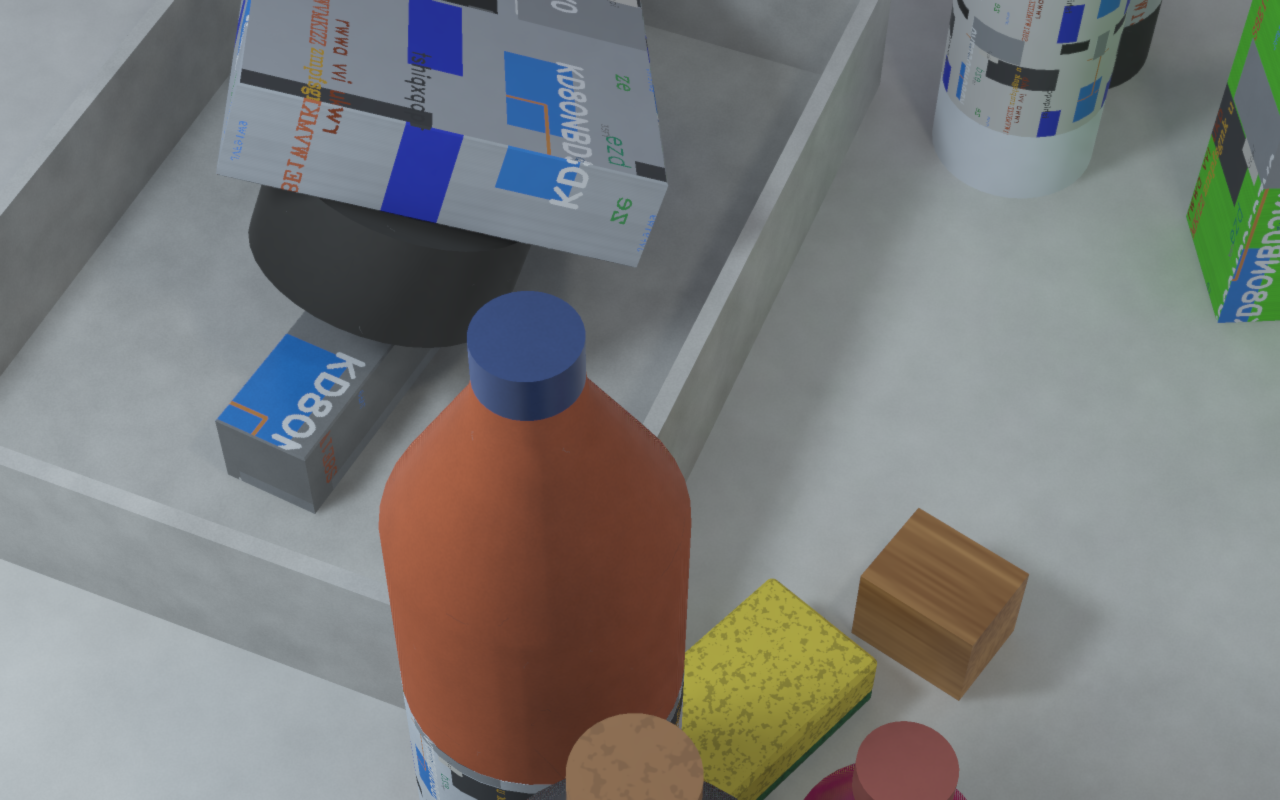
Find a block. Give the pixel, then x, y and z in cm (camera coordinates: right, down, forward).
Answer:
(938, 603), at (11.3, 7.7, 81.5)

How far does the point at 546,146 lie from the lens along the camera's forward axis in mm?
818

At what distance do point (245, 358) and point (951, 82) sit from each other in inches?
13.39

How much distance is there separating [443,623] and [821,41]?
0.523 metres

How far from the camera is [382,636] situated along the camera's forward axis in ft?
2.600

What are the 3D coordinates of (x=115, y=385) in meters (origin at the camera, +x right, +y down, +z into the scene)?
(-0.225, -0.006, 0.924)

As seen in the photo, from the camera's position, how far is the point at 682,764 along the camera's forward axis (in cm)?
46.9

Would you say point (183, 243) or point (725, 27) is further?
point (725, 27)

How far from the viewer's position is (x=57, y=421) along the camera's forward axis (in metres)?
0.912

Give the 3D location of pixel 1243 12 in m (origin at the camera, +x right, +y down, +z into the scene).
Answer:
(0.303, -0.195, 1.081)

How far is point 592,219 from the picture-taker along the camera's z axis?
833 mm

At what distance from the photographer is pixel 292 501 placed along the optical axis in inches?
34.81

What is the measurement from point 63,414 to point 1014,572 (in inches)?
15.87

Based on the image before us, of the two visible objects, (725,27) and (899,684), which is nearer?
(899,684)

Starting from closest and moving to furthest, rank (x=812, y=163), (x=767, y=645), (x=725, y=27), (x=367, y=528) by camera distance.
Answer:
(x=767, y=645) → (x=367, y=528) → (x=812, y=163) → (x=725, y=27)

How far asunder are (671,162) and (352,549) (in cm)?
25.5

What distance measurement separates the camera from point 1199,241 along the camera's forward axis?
97.5 cm

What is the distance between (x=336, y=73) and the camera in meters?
0.811
